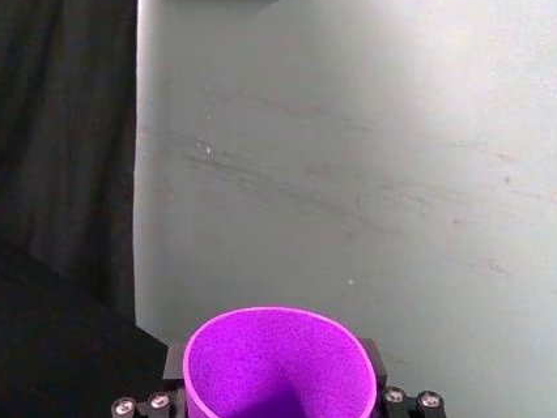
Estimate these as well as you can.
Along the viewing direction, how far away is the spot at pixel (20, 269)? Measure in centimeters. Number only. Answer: 74.5
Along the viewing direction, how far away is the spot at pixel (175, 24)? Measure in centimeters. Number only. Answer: 93.2
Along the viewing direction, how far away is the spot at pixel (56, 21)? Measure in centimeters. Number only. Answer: 87.3
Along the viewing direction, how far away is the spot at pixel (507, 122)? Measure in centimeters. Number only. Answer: 64.4
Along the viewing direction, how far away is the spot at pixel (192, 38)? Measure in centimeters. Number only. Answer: 91.3
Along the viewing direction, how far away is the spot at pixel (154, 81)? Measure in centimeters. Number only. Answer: 98.4
